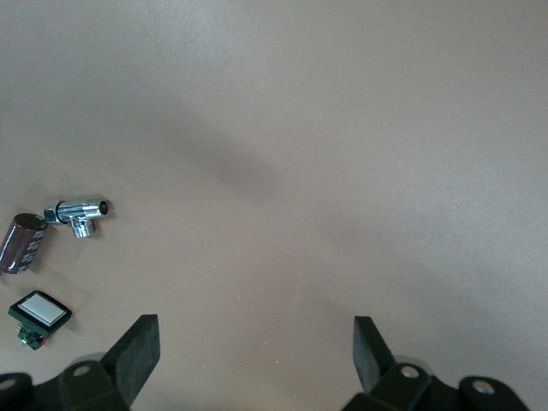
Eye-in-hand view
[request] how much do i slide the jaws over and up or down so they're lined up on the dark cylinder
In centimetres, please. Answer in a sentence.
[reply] It needs 24.5 cm left and 2.3 cm up.
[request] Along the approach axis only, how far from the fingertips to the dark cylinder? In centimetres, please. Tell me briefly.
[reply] Looks like 17.2 cm.
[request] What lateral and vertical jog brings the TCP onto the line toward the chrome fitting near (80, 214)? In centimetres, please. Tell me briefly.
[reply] 18.5 cm left and 4.2 cm up.
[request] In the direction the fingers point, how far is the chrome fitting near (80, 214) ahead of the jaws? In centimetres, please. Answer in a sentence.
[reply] I'd say 16.8 cm.
